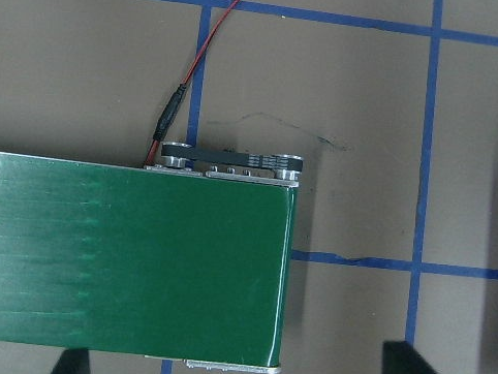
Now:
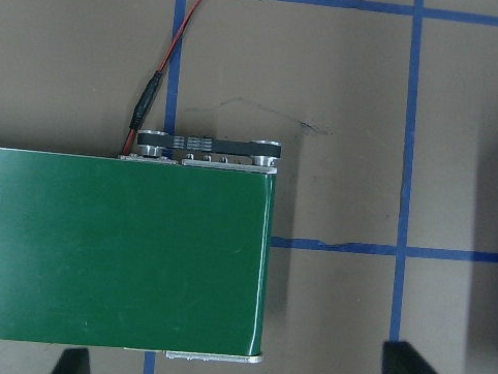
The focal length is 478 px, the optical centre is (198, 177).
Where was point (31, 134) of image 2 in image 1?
[56, 143]
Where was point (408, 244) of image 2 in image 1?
[423, 260]
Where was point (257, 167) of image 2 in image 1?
[280, 181]
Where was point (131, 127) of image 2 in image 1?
[154, 138]
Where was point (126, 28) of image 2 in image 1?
[151, 42]
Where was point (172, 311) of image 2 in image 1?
[192, 320]
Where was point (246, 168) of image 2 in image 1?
[269, 182]
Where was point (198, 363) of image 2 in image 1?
[217, 372]
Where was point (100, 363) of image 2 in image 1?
[117, 370]
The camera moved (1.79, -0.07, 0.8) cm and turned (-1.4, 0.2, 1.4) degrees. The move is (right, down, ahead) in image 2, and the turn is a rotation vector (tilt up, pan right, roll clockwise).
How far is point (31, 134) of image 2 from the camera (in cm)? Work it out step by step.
In image 1: (56, 143)
Lens distortion: small
Without the rotation = (56, 143) rotated by (1.4, -0.2, -1.4) degrees = (53, 135)
Disparity in x = 53 − 31 = 22 px
Pixels from centre = 53 − 198 = -145 px
Depth = (focal length × move right − pixels from centre × move ahead) ÷ disparity = (478 × 1.79 − (-145) × 0.8) ÷ 22 = (855.62 − (-116)) ÷ 22 = 971.62 ÷ 22 = 44.2 cm
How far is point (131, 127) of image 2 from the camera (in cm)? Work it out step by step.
In image 1: (154, 138)
Lens distortion: small
Without the rotation = (154, 138) rotated by (1.4, -0.2, -1.4) degrees = (151, 127)
Disparity in x = 151 − 131 = 20 px
Pixels from centre = 151 − 198 = -47 px
Depth = (focal length × move right − pixels from centre × move ahead) ÷ disparity = (478 × 1.79 − (-47) × 0.8) ÷ 20 = (855.62 − (-37.6)) ÷ 20 = 893.22 ÷ 20 = 44.7 cm
